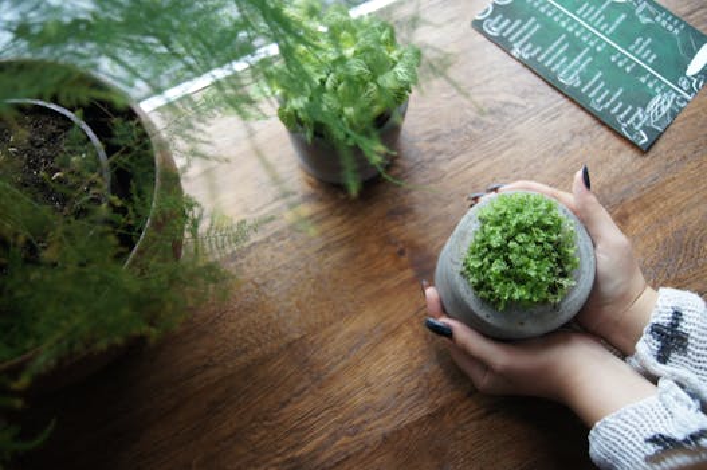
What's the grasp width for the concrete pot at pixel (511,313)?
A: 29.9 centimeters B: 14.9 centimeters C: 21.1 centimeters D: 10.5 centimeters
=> D
